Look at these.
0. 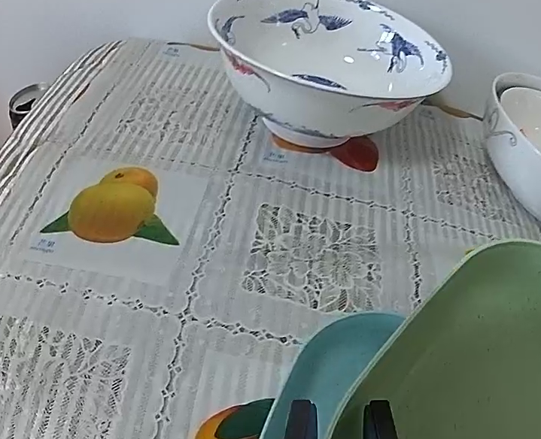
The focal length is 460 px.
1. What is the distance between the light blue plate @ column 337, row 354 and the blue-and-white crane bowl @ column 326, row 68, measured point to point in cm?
27.1
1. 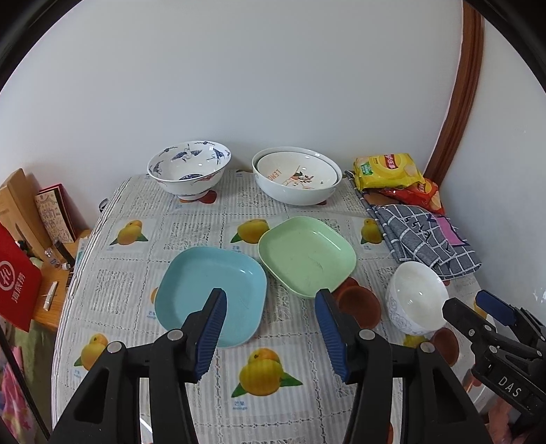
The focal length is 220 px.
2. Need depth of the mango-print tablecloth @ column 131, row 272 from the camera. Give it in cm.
29.1
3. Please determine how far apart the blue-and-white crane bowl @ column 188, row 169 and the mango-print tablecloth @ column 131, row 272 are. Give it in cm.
28.2
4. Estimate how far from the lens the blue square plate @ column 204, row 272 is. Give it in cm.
30.0
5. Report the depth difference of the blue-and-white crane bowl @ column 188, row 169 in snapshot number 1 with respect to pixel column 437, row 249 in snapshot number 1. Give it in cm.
11.6
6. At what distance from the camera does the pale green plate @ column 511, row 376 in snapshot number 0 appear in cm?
13.8
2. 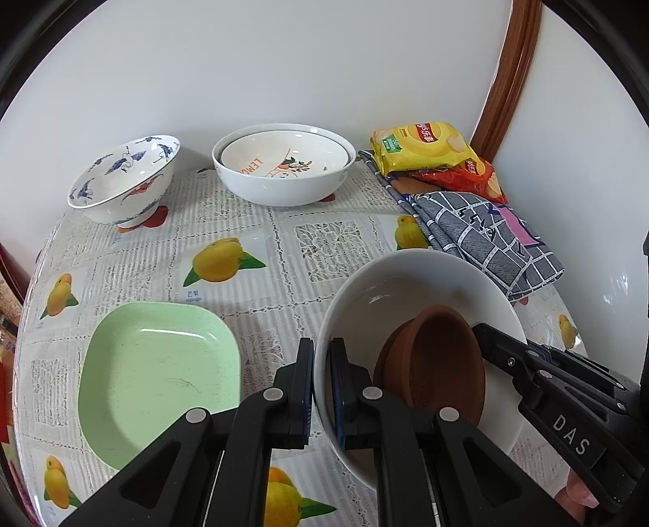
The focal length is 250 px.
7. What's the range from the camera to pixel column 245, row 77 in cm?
28.0
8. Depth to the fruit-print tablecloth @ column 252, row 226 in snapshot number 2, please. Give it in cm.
28.9
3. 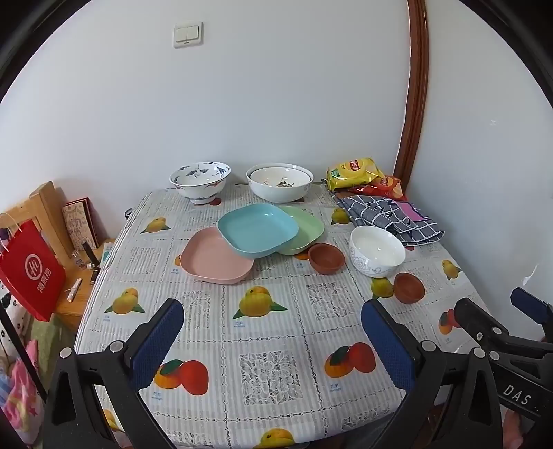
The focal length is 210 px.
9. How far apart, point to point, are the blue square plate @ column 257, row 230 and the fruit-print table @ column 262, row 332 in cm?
20.9
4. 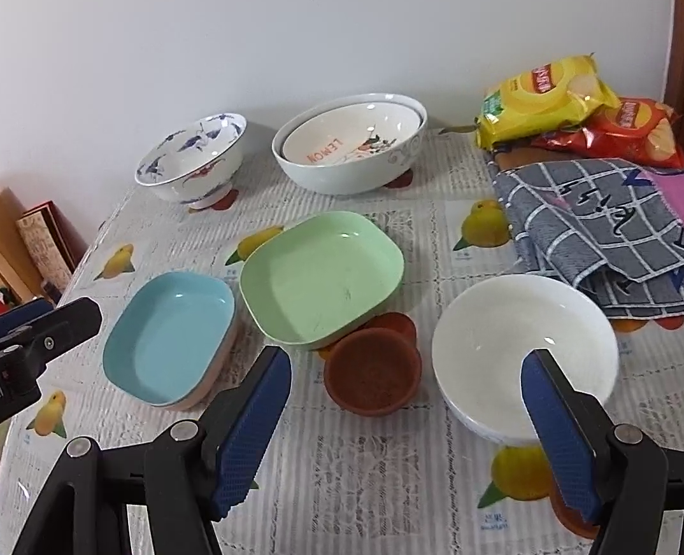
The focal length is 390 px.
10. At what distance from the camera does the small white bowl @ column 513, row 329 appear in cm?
26.5
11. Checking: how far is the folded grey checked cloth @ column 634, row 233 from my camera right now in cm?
28.8
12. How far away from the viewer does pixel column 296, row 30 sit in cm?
47.5
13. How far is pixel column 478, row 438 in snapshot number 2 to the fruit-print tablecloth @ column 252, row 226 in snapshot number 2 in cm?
29.2
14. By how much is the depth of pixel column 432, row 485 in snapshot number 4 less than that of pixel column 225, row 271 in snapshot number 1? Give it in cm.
7.0
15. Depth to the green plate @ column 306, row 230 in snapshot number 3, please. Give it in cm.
49.3
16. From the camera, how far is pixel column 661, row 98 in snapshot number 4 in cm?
44.0
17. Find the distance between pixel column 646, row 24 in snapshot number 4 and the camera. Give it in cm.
36.2
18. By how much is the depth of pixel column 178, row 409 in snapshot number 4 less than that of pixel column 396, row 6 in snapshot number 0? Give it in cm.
8.2
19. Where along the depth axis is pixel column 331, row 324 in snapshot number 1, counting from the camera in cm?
8.4
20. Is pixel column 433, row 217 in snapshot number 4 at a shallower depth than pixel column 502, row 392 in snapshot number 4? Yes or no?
No
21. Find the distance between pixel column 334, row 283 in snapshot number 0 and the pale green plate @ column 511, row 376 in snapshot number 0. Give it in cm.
13.3
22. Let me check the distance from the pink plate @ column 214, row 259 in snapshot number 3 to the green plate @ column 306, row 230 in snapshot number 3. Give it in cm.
22.0
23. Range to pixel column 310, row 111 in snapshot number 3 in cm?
59.4
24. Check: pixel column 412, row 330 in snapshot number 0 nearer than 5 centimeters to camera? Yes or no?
No
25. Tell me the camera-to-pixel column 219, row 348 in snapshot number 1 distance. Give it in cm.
23.3
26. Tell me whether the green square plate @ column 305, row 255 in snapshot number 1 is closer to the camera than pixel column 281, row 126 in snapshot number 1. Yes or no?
Yes
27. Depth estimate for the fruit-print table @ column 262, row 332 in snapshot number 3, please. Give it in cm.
30.0
